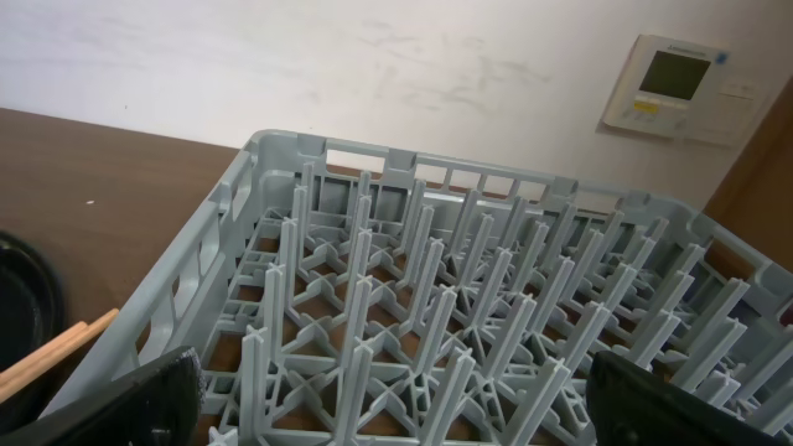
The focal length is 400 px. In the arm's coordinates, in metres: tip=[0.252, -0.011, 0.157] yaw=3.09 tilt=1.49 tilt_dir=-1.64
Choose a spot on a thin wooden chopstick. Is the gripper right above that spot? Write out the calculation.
Thin wooden chopstick: pixel (22, 378)
Going straight down, the gripper lands: below the image
Offset right in the image ≈ -0.184 m
Offset up in the image ≈ 0.085 m
Image right, in the arm's axes = (cos(yaw), sin(yaw)) = (cos(3.09), sin(3.09)) = (-0.999, 0.052)
Image up, in the arm's axes = (-sin(yaw), cos(yaw)) = (-0.052, -0.999)
Move = offset right × image right + offset up × image up = -0.184 × (-0.999, 0.052) + 0.085 × (-0.052, -0.999) = (0.179, -0.094) m
New position = tip + move = (0.252, -0.011) + (0.179, -0.094) = (0.431, -0.105) m
Distance to move = √(0.179² + (-0.094)²) = 0.202 m
Lined up (within 0.02 m)? 0.202 ≥ 0.02, so no
